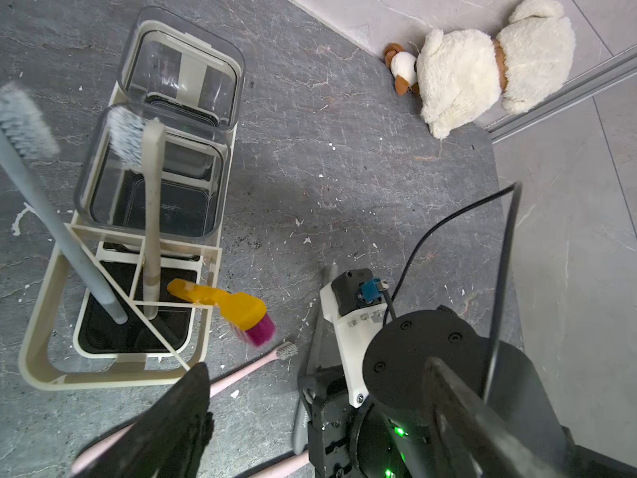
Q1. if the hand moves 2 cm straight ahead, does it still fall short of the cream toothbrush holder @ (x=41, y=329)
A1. Yes

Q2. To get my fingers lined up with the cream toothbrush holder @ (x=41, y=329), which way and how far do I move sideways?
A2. Left: 13.5 cm

